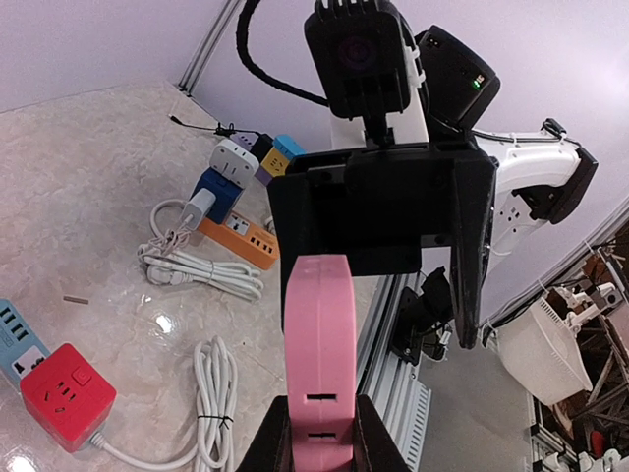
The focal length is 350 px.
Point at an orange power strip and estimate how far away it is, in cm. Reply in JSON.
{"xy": [239, 235], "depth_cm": 51.1}
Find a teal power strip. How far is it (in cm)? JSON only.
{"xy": [23, 351], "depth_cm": 22.5}
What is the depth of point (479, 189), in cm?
12.8
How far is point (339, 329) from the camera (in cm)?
7.5
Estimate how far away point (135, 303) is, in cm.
36.8
